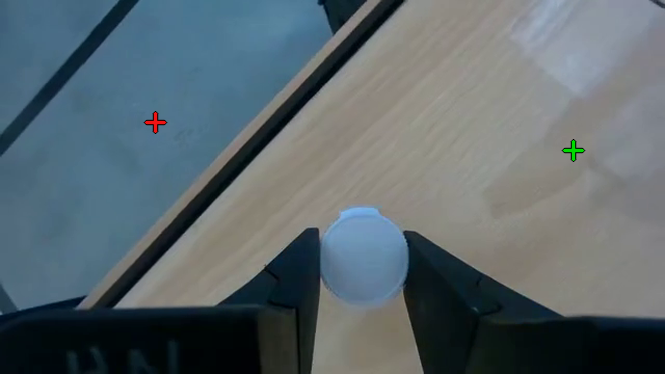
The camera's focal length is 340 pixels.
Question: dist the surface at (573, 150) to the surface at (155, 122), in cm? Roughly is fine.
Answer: 130 centimeters

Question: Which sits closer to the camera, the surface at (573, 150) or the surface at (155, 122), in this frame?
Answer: the surface at (573, 150)

